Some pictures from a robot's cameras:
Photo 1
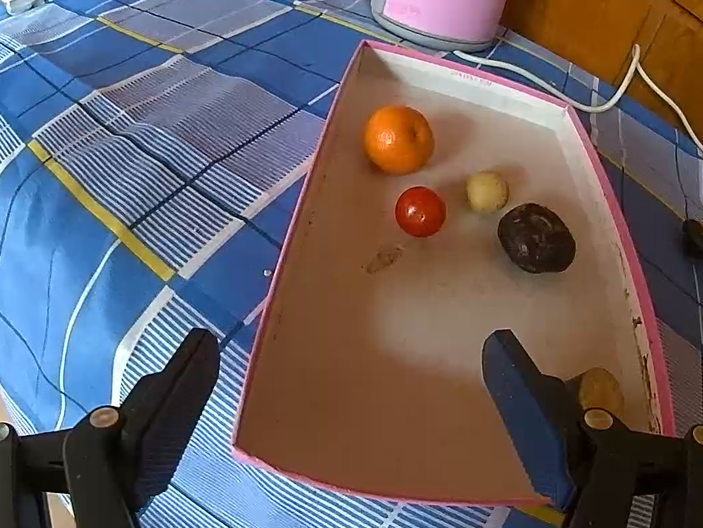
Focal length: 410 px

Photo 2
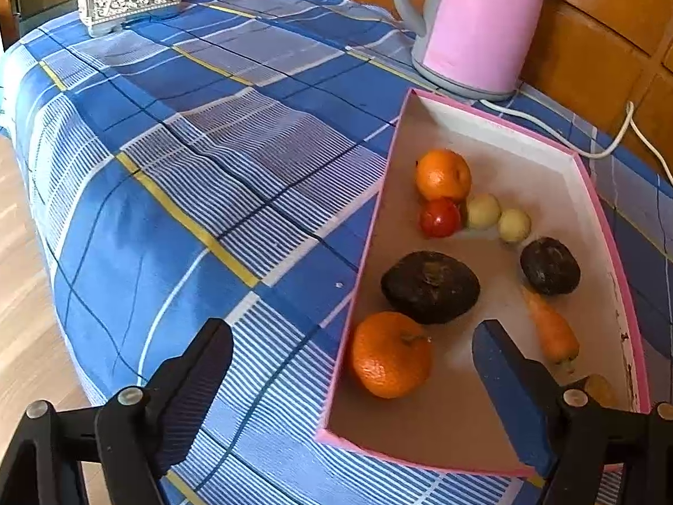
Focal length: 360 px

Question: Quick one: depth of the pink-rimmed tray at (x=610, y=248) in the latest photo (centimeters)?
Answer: 22.3 cm.

